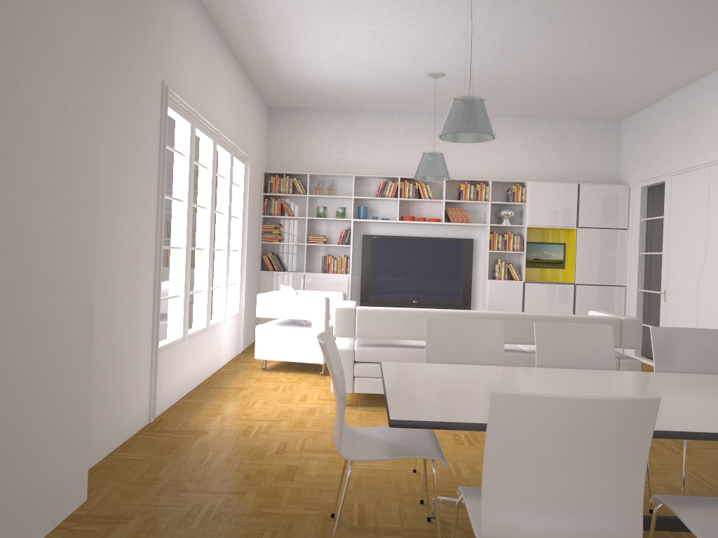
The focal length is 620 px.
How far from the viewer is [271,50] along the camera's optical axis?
6.78m

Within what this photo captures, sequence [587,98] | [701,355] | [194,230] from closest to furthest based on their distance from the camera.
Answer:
[701,355] < [194,230] < [587,98]

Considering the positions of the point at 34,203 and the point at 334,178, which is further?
the point at 334,178

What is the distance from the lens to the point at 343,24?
596cm

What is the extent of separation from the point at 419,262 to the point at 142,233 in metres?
5.56

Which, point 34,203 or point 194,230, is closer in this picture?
point 34,203

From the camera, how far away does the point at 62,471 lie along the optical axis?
2869 mm

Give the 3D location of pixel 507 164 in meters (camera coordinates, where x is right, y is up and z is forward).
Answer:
(2.26, 1.39, 9.46)

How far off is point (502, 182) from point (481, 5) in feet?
13.6

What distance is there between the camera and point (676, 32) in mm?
5832

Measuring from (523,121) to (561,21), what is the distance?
12.6ft

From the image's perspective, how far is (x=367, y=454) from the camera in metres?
2.60

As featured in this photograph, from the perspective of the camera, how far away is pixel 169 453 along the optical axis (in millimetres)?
3907

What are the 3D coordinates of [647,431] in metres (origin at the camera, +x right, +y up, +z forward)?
(0.82, -0.50, 1.77)

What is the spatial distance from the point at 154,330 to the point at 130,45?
1.99 meters

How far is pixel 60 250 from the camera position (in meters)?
2.77

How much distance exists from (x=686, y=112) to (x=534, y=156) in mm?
2335

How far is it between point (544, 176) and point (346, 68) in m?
3.79

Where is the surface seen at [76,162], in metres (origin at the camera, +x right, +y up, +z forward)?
(-1.32, 0.44, 2.89)

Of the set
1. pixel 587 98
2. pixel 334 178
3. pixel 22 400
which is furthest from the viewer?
pixel 334 178

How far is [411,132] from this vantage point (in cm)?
947

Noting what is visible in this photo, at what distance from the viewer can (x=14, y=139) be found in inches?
93.7

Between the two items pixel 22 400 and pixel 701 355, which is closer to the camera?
pixel 22 400
